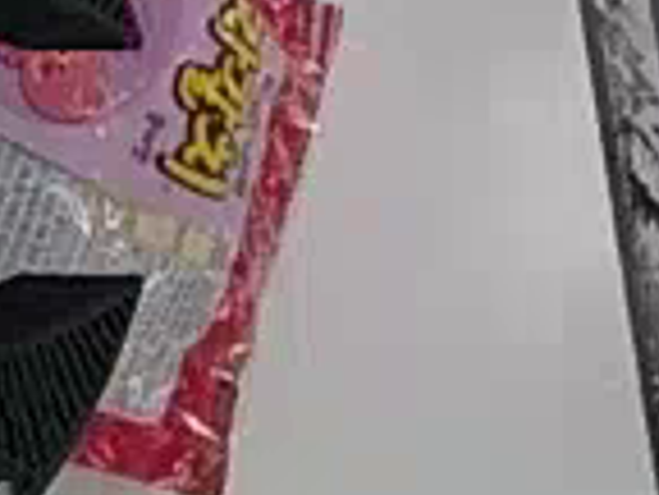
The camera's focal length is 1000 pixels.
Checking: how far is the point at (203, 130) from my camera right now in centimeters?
31.5
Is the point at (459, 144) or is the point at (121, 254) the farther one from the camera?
point at (459, 144)
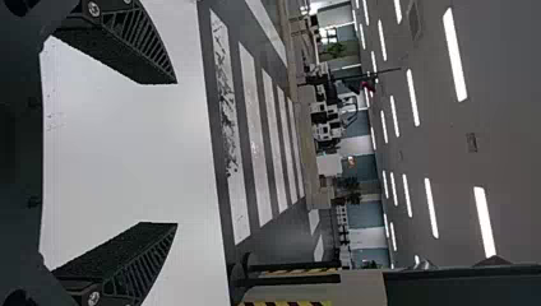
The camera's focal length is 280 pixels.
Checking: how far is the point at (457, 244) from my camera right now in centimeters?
466.9
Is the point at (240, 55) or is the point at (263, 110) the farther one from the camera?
point at (263, 110)
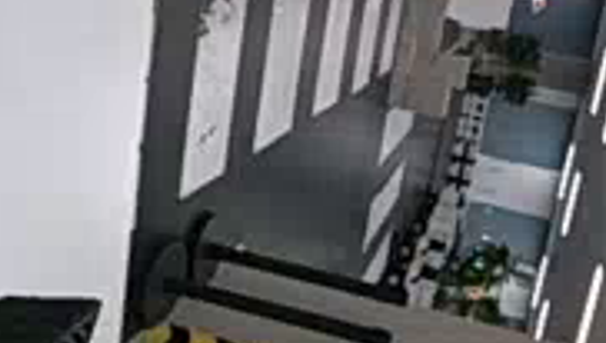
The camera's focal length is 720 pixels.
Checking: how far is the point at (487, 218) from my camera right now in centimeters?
1370.6
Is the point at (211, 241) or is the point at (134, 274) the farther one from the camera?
point at (211, 241)
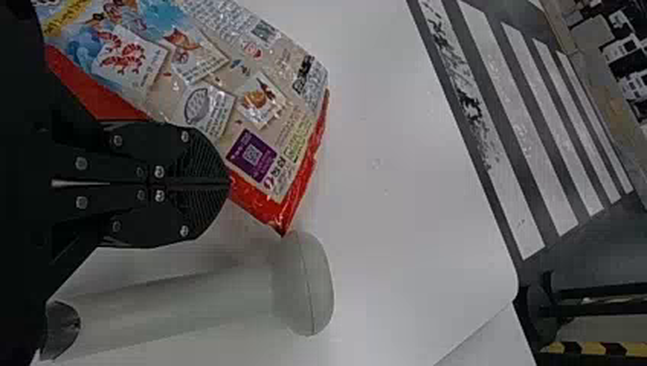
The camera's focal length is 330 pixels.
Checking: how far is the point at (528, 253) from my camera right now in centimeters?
216.1
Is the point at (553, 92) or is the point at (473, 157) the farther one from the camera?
point at (553, 92)
